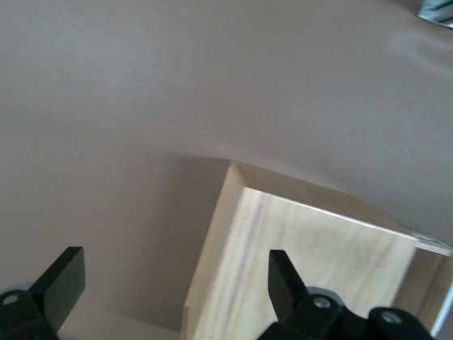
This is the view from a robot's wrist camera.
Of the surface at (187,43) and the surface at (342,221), the surface at (187,43) is lower.
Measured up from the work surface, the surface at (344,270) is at 0.213 meters.
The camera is 0.640 meters above the work surface.
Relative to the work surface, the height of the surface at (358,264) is 0.213 meters.
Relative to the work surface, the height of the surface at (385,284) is 0.211 meters.
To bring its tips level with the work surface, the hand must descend 0.485 meters.
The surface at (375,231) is 0.213 meters above the work surface.
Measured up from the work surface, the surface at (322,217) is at 0.214 meters.
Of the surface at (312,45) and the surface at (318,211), the surface at (312,45) is lower.
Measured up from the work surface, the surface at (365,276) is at 0.212 meters.
